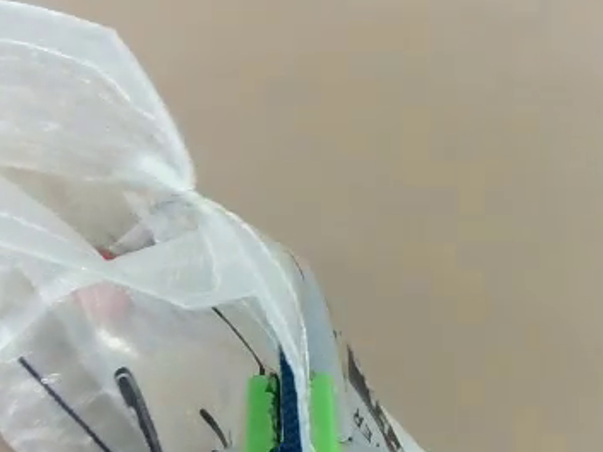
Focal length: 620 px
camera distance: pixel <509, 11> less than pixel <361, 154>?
No
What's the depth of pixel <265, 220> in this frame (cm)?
37.4 centimeters
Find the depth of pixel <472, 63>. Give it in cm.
46.6 centimeters
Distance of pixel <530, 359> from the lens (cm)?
42.7 centimeters
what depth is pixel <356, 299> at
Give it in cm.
38.4 centimeters
